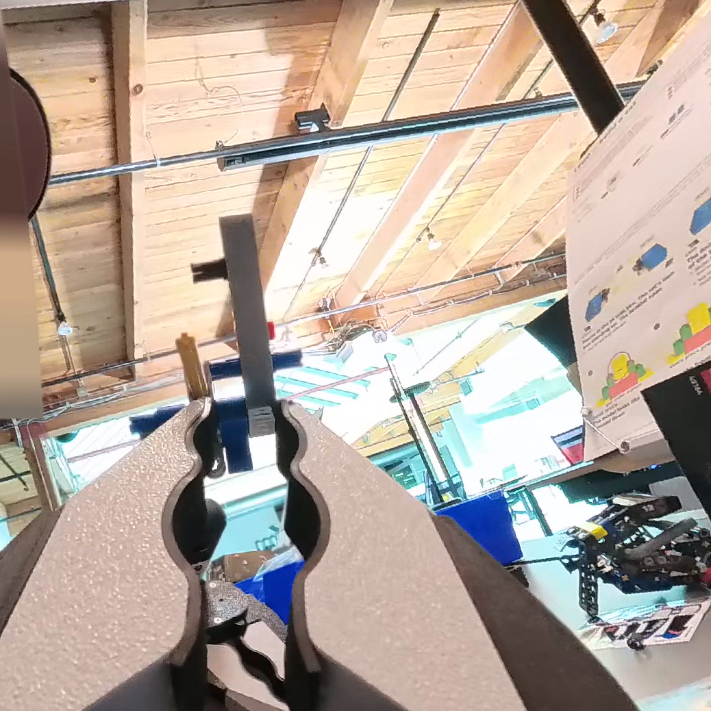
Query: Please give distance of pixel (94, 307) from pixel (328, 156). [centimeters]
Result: Approx. 221.2 centimeters.
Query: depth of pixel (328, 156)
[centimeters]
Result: Approx. 432.1 centimeters.
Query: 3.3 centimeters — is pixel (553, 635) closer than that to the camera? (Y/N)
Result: N.
